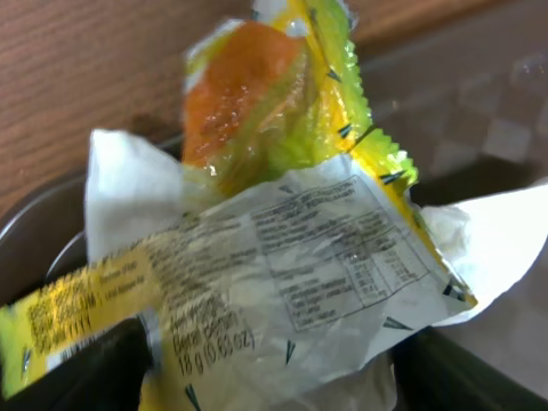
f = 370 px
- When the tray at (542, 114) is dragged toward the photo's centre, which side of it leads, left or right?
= left
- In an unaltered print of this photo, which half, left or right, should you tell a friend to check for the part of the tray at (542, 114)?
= right
